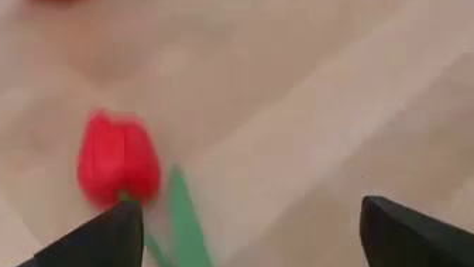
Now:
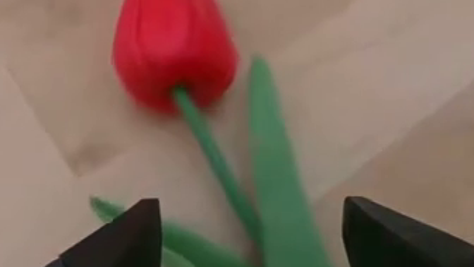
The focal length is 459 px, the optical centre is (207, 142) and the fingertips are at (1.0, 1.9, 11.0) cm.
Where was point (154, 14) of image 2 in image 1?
[102, 147]
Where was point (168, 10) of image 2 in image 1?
[111, 144]
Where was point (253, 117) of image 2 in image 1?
[174, 208]
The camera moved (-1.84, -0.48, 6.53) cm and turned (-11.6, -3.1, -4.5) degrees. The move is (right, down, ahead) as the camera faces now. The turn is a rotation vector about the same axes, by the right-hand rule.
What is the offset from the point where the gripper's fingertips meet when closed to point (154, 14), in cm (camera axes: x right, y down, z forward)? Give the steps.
Same point in image 1: (102, 147)
Lens distortion: small
Without the rotation = (102, 147) rotated by (11.6, 3.1, 4.5) degrees = (130, 46)
Shift in y = 46 - 14 = 32 px
Pixels from centre = 46 - 142 = -96 px
Depth = (focal length * move down - pixels from centre * move ahead) / shift = (459 * (-0.48) - (-96) * 6.53) / 32 = (-220.32 - (-626.88)) / 32 = 406.56 / 32 = 12.7 cm
Right of the camera = (x - centre x) * depth / focal length = (154 - 207) * 12.7 / 459 = -1.5 cm
Down from the camera = (y - centre y) * depth / focal length = (14 - 142) * 12.7 / 459 = -3.5 cm
Offset = (right, down, depth) - fingertips = (-1.5, -3.5, 12.7) - (1.0, 1.9, 11.0) = (-2.5, -5.4, 1.7) cm
Between the fingers? no
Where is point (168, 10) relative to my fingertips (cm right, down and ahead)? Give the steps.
Same point in image 1: (111, 144)
Lens distortion: small
Without the rotation = (111, 144) rotated by (11.6, 3.1, 4.5) degrees = (139, 44)
Shift in y = 44 - 10 = 34 px
Pixels from centre = 44 - 142 = -98 px
Depth = (focal length * move down - pixels from centre * move ahead) / shift = (459 * (-0.48) - (-98) * 6.53) / 34 = (-220.32 - (-639.94)) / 34 = 419.62 / 34 = 12.3 cm
Right of the camera = (x - centre x) * depth / focal length = (168 - 207) * 12.3 / 459 = -1.0 cm
Down from the camera = (y - centre y) * depth / focal length = (10 - 142) * 12.3 / 459 = -3.5 cm
Offset = (right, down, depth) - fingertips = (-1.0, -3.5, 12.3) - (1.0, 1.9, 11.0) = (-2.0, -5.4, 1.3) cm
Between the fingers? no
